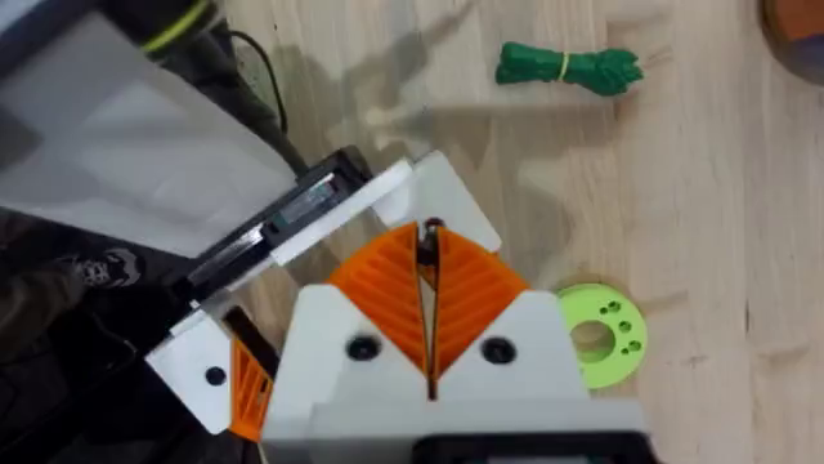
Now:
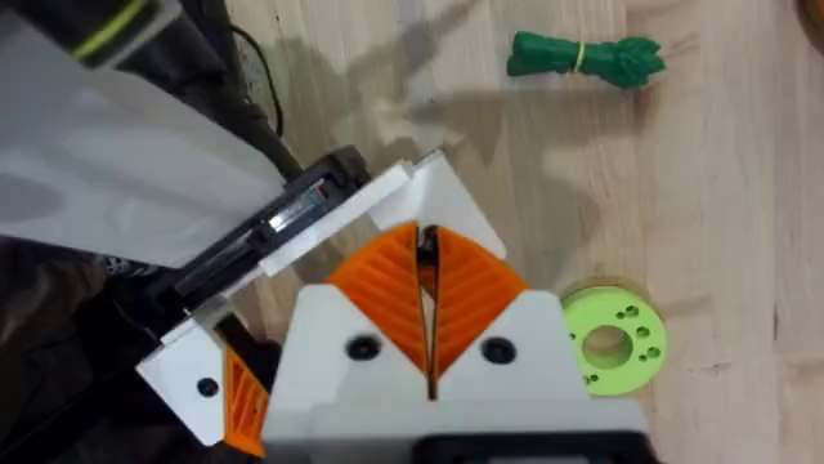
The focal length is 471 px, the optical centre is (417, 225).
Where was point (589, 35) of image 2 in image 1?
[571, 46]
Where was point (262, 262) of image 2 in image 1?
[273, 252]
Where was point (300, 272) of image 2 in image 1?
[298, 272]
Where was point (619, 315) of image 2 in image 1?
[603, 310]
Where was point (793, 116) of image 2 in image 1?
[759, 123]
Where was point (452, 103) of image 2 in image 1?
[443, 109]
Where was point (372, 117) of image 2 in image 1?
[366, 122]
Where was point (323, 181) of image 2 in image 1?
[333, 175]
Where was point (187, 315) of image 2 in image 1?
[194, 308]
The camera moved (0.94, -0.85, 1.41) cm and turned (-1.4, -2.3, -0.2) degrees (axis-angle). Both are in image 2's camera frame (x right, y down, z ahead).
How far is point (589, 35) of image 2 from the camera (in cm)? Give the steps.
Same point in image 1: (571, 46)
Lens distortion: small
With the camera's turn undone = (571, 46) rotated by (1.4, 2.3, 0.2) degrees = (595, 31)
Parallax in x = 595 − 589 = 6 px, too small to triangulate
Depth by eye ≈ 33.0 cm
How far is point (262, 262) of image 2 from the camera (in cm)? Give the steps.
Same point in image 1: (273, 252)
Lens distortion: small
With the camera's turn undone = (273, 252) rotated by (1.4, 2.3, 0.2) degrees = (294, 240)
Parallax in x = 294 − 262 = 32 px
Pixels from centre = 294 − 417 = -123 px
Depth = (focal length × move right − pixels from centre × move ahead) / parallax = (471 × 0.94 − (-123) × 1.41) / 32 = (442.74 − (-173.43)) / 32 = 616.17 / 32 = 19.3 cm
